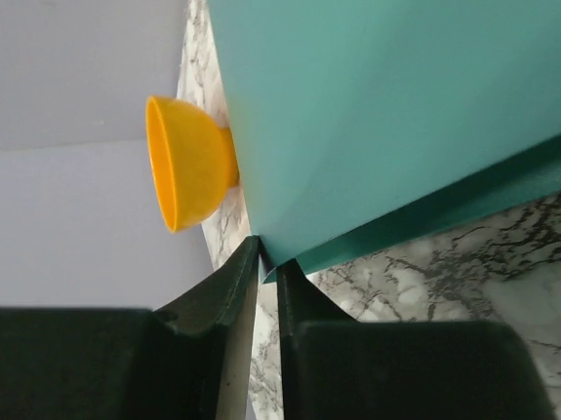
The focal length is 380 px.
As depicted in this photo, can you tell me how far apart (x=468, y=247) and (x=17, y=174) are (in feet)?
1.733

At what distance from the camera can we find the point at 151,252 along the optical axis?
0.485m

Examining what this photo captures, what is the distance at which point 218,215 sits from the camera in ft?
1.334

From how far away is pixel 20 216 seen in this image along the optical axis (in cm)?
45.7

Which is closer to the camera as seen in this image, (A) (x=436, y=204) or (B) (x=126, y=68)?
(A) (x=436, y=204)

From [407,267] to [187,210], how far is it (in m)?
0.180

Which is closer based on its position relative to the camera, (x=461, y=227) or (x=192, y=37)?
(x=461, y=227)

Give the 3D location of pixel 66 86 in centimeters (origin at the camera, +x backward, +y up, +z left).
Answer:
(-42.2, 13.7, 23.7)

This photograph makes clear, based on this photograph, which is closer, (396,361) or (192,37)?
(396,361)

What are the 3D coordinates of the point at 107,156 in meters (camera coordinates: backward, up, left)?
(-0.522, 0.073, 0.236)

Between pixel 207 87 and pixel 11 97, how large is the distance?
22.8cm

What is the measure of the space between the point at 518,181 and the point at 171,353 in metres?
0.101

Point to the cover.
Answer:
[410, 95]

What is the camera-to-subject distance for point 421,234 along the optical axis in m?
0.138

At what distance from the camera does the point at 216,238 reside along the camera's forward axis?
1.420 feet

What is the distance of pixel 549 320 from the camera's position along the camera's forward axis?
0.103m

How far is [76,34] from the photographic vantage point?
1.209ft

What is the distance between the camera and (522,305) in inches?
4.32
